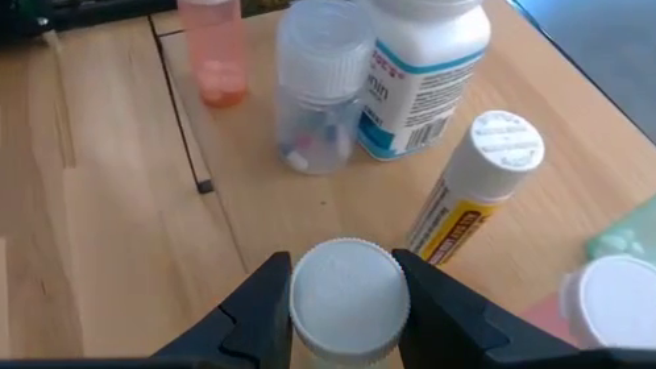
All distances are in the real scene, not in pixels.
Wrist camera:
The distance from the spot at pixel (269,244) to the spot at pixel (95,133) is 10.6 inches.
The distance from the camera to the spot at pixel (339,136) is 6.2 inches.
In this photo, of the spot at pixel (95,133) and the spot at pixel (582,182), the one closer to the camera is the spot at pixel (582,182).
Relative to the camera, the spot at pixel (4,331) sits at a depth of 10.4 inches.
